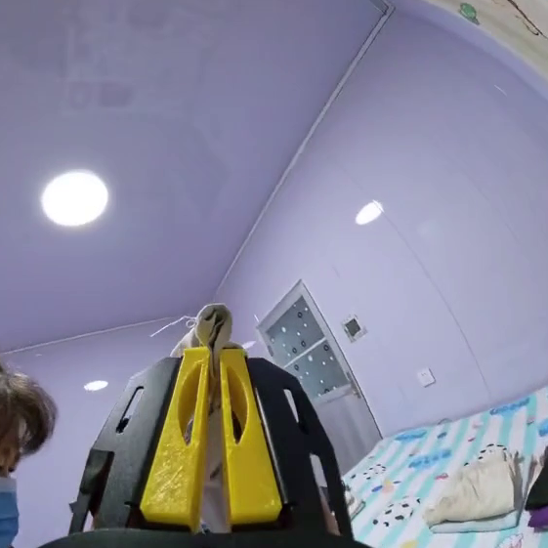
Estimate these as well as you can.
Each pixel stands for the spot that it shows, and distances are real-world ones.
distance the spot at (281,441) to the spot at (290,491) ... 1.6 centimetres.
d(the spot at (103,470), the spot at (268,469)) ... 4.5 centimetres.
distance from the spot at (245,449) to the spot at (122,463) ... 3.4 centimetres.
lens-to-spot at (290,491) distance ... 5.3 centimetres.
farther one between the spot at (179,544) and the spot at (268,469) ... The spot at (268,469).
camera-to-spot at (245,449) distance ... 6.3 centimetres.
